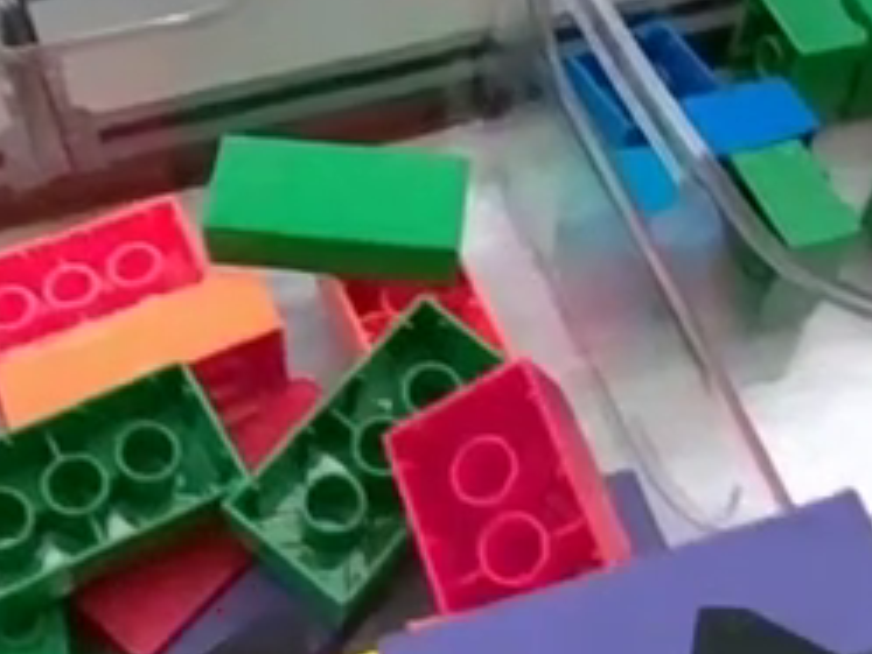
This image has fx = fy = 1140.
Hit the orange brick near (204, 327) from its right side, as seen in the image: would it move toward the picture's middle?

No

If this photo were cropped to just its left half, would most of the orange brick near (204, 327) survive the crop?

Yes

To push the green block near (323, 208) toward the red block near (516, 526), which side of the green block near (323, 208) does my hand go on, right or left, from the camera's view?

Left

Interpolating halfway from the red block near (516, 526) toward the green block near (323, 208), is the new point to the right or left of where you started?

Left

